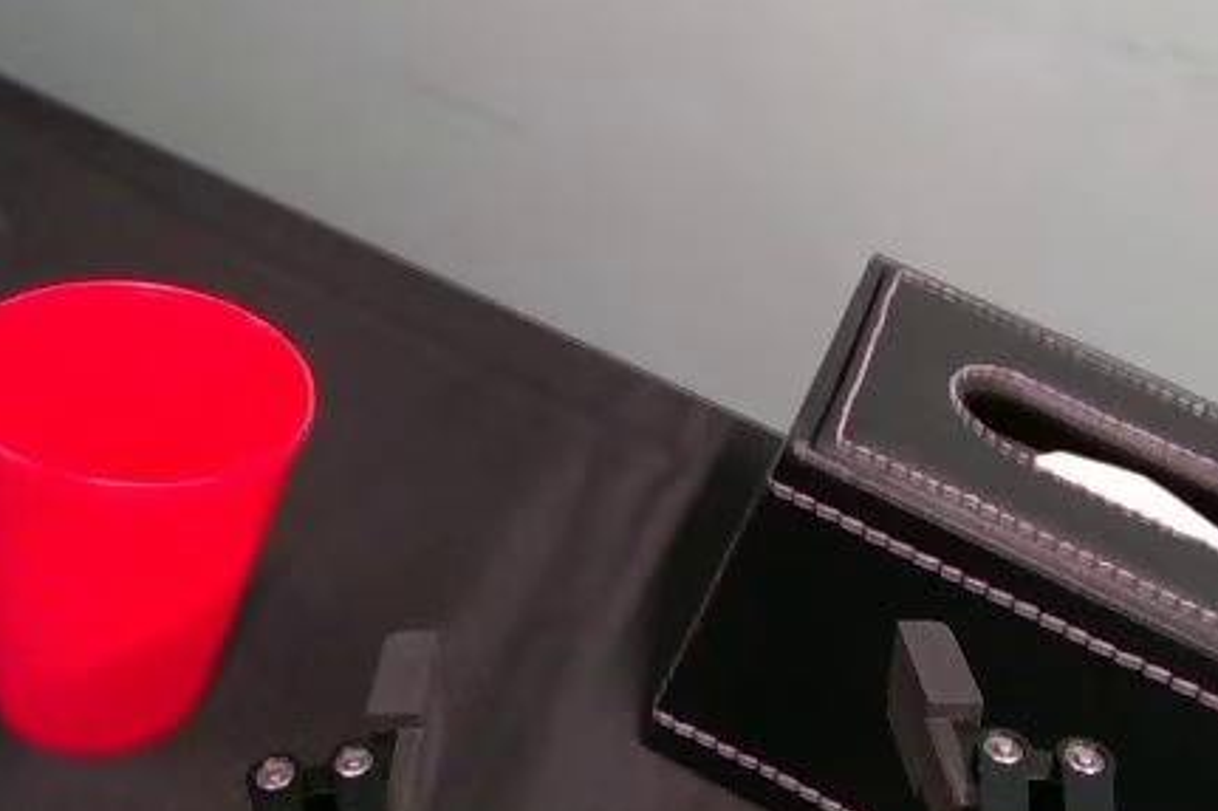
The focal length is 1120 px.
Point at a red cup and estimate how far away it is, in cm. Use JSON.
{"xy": [131, 510], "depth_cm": 18.2}
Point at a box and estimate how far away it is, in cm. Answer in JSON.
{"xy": [1097, 603], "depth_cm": 21.7}
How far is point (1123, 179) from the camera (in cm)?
62.0
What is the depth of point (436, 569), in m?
0.303
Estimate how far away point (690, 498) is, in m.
0.365
